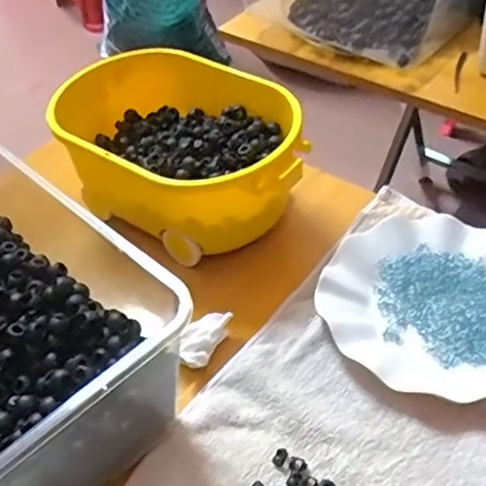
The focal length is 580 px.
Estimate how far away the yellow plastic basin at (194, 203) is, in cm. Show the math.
Endpoints: (45, 117), (302, 117)
Real size ≈ 24.3 cm
Size in pixels = 302 - 45 = 257 px
Distance = focal length × real size / size in pixels = 580 × 24.3 / 257 = 54.8 cm
